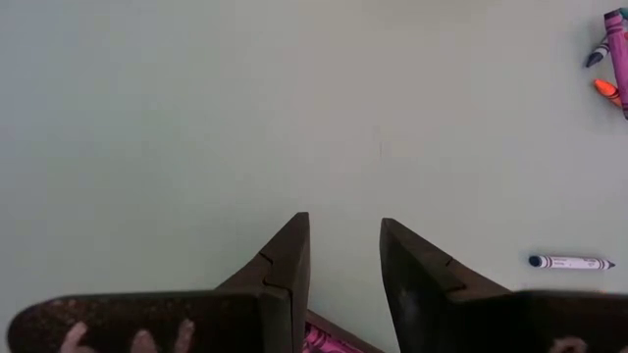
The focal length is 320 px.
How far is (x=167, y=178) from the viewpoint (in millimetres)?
174

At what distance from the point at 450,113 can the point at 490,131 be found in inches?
1.45

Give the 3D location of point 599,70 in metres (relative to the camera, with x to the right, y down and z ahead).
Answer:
(0.230, -0.088, 0.256)

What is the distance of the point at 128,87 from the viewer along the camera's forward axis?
0.550 ft

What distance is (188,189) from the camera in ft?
0.581

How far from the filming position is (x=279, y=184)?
0.191 meters

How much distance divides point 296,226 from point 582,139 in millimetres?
282

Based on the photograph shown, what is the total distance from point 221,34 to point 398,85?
0.373ft

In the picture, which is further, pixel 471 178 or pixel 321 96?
pixel 471 178

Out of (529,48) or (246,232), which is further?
(529,48)

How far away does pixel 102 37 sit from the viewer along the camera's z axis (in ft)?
0.535

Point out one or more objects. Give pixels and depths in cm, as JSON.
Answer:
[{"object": "lone crayon", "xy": [571, 262], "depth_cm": 25.4}]

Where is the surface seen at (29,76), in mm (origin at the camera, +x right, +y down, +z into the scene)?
(-141, -50, 156)

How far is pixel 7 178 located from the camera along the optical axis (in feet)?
0.508

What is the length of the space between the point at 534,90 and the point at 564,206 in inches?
3.88

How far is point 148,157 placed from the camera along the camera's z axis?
0.562 ft

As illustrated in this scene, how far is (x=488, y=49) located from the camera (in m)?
0.226
